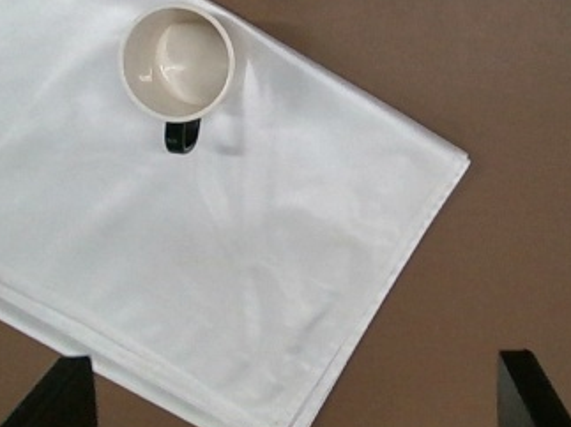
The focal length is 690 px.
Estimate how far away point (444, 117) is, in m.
0.625
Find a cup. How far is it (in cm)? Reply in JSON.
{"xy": [175, 57], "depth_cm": 62.6}
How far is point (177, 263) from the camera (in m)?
0.641
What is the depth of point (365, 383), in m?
0.645
